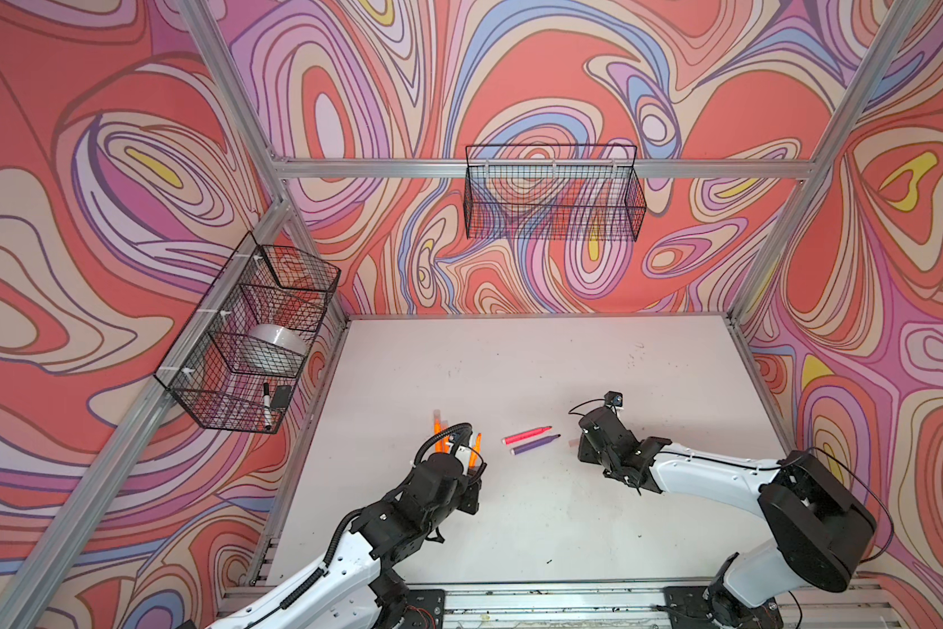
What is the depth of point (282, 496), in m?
0.93
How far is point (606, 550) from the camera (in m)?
0.82
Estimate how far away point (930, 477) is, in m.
0.68
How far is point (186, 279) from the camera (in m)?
0.69
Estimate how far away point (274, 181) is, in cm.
91.7
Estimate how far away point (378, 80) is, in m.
0.81
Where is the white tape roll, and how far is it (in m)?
(279, 340), 0.747 m
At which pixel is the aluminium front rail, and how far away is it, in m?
(587, 609), 0.759 m
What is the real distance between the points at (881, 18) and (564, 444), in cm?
100.7
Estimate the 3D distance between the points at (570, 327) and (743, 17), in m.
0.79
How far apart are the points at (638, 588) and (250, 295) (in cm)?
90.6
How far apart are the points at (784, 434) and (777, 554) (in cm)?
63.3
